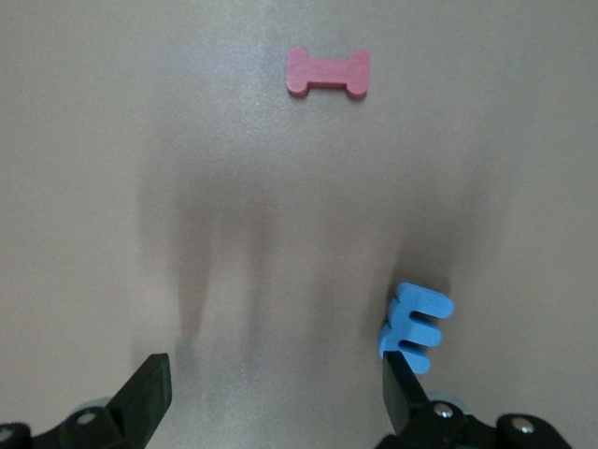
The surface at (219,228) lies at a distance from the surface at (535,302) of about 14.3 cm.
The distance from the surface at (322,271) to the surface at (384,266) is 2.7 cm.
The z-distance from the camera to the surface at (219,228) is 15.4 cm.
Measured from the camera, the surface at (131,93) is 14.5 cm away.
Seen from the camera, the surface at (506,251) lies at a depth of 15.6 cm.
The surface at (322,271) is at a depth of 15.7 cm.
The estimated depth of the surface at (204,73) from the camera is 14.3 cm.
Along the camera's viewing axis, the surface at (384,266) is 15.7 cm out.
